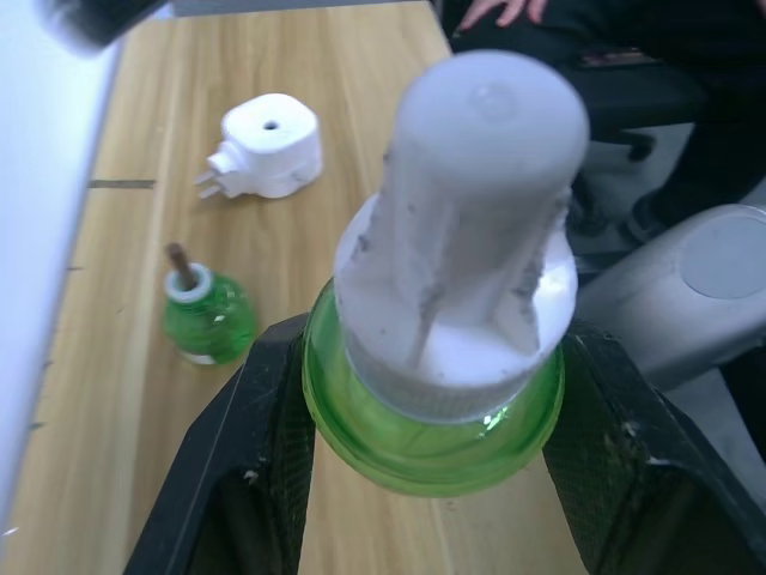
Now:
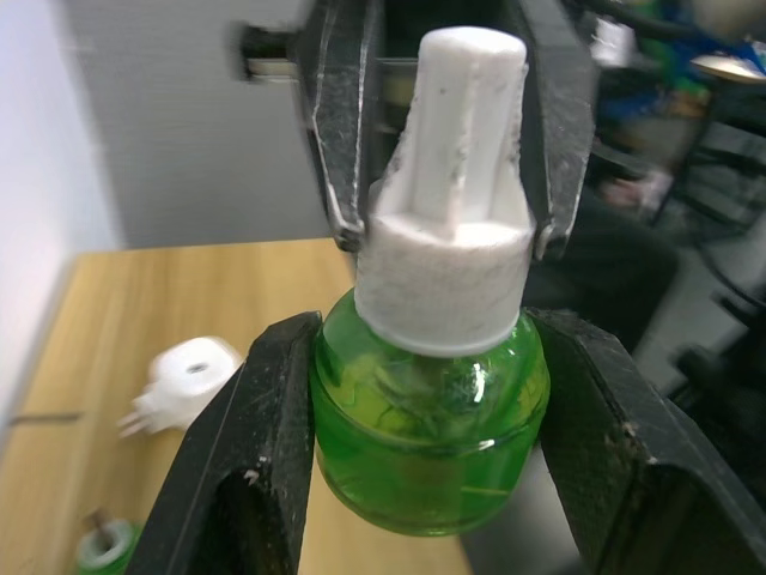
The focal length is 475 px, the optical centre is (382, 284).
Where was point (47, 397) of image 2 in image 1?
[120, 163]
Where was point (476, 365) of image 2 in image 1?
moved
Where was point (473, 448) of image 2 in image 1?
moved
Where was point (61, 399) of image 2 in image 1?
[134, 165]
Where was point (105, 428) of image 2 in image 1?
[182, 193]
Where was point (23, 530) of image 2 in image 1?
[115, 280]
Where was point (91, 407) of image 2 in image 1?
[164, 175]
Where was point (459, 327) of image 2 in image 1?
moved
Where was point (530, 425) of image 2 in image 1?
on the gripper
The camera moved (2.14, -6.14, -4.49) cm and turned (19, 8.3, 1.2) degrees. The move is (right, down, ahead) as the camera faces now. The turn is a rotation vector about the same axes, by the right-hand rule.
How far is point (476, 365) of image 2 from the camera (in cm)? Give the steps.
Same point in image 1: it moved, so can't triangulate
Depth: about 6.8 cm
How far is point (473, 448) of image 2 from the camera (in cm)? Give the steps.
Same point in image 1: it moved, so can't triangulate
Depth: about 6.7 cm
